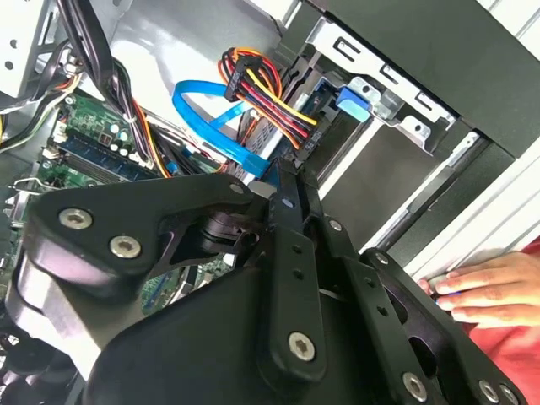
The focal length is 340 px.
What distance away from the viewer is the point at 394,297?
0.111m

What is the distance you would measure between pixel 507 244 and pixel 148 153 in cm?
44.3

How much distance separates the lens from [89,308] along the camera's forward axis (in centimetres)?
6.7

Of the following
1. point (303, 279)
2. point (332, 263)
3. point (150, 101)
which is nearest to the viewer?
point (303, 279)

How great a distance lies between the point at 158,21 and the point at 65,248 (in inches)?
10.88

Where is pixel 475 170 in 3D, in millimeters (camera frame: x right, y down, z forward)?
(106, -15, 169)

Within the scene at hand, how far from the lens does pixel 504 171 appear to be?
0.169m

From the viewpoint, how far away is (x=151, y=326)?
0.063m

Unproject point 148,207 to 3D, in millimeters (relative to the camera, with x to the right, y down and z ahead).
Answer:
(-31, 2, 86)

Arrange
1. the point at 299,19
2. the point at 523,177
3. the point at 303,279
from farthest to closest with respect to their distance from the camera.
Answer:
1. the point at 523,177
2. the point at 299,19
3. the point at 303,279

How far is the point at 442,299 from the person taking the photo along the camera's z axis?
41.8cm

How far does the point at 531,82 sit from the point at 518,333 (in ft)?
1.712

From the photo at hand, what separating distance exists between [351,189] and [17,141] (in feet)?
0.993

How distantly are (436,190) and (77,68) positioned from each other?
0.269 metres

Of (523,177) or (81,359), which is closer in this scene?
(81,359)

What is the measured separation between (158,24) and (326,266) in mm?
270

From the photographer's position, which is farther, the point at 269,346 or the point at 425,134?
the point at 425,134

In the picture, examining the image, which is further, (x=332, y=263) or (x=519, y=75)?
(x=519, y=75)

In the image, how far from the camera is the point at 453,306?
0.409 metres

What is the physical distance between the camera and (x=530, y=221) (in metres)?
0.410

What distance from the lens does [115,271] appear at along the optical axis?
6.6 centimetres

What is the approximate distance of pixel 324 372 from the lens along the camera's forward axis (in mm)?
63

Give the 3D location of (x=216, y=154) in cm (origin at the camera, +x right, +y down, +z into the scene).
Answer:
(-4.3, -3.7, 27.8)
